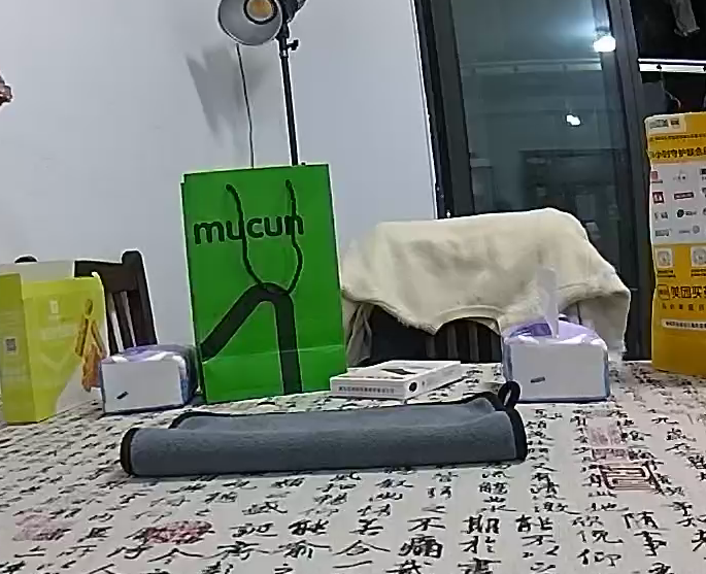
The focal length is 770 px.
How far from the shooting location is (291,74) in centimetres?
233.2

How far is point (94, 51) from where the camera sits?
1612mm

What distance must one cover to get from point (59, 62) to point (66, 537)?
1309 millimetres

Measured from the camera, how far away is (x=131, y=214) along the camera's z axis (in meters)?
1.712

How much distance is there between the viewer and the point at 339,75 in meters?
2.319

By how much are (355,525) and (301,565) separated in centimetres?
6.2

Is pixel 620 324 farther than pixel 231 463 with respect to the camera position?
Yes

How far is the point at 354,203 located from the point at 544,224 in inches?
28.95

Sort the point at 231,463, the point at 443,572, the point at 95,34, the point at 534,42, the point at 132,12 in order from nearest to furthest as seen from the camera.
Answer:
the point at 443,572
the point at 231,463
the point at 95,34
the point at 132,12
the point at 534,42

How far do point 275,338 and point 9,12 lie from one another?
36.68 inches

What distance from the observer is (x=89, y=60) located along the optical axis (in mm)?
1584

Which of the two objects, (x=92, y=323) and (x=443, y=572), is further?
(x=92, y=323)

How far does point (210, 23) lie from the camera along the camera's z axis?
2.272m

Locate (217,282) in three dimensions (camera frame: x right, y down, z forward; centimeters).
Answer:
(-15.2, -0.7, 86.6)

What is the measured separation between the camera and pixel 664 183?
0.832 meters

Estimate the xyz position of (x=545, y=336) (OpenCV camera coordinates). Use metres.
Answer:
(0.187, 0.043, 0.731)

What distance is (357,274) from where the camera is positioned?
5.717ft

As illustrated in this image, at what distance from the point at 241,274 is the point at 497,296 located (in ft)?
3.135

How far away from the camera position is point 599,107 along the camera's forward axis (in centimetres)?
232.9

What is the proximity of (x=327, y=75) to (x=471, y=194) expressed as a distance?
0.579m

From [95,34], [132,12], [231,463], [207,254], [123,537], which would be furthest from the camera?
[132,12]

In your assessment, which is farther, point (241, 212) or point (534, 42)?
point (534, 42)

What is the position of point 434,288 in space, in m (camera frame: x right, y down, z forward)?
(0.183, -0.001, 1.738)
